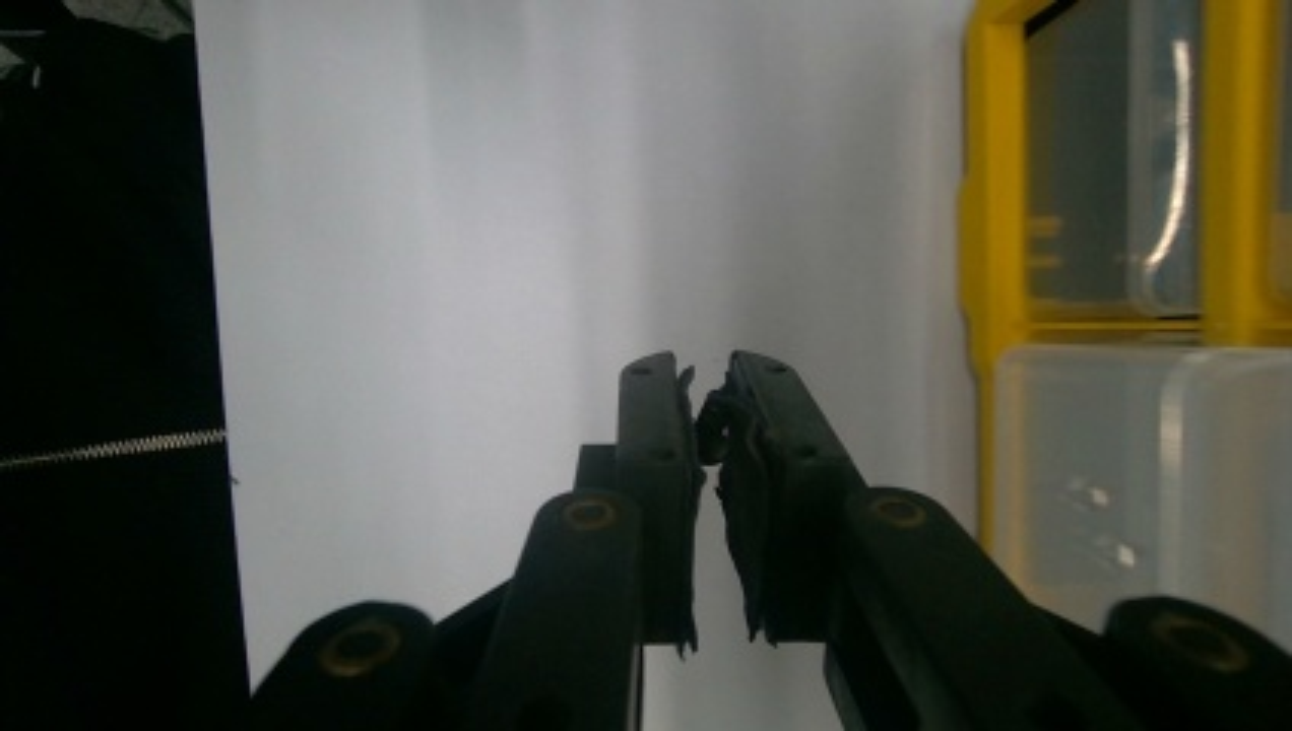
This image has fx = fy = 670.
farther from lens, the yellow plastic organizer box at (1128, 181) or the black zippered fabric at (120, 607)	black zippered fabric
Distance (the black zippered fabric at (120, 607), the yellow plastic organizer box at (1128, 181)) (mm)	416
